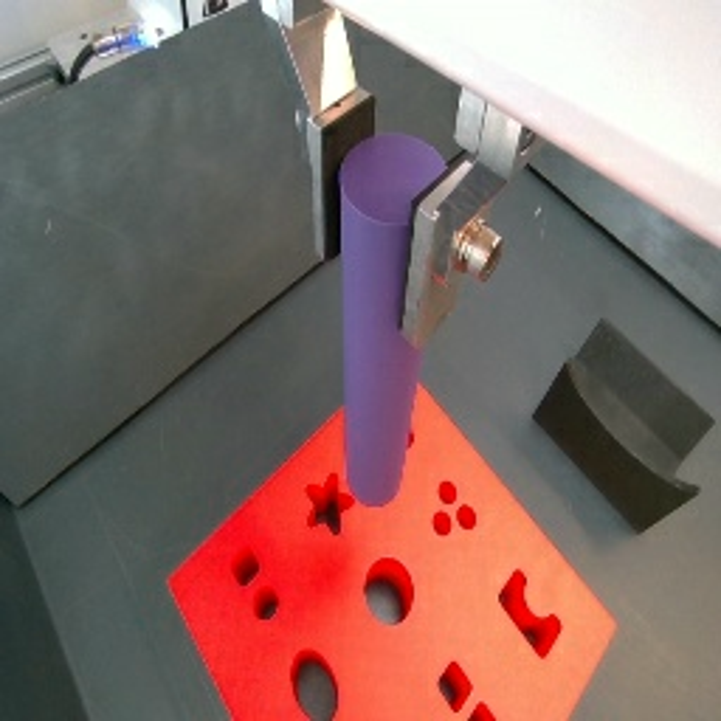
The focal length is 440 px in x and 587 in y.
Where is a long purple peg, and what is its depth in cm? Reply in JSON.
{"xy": [375, 328], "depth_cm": 15.7}
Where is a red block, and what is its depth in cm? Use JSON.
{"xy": [283, 578], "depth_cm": 31.3}
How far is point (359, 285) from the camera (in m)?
0.149
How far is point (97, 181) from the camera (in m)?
0.375
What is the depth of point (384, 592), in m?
0.352
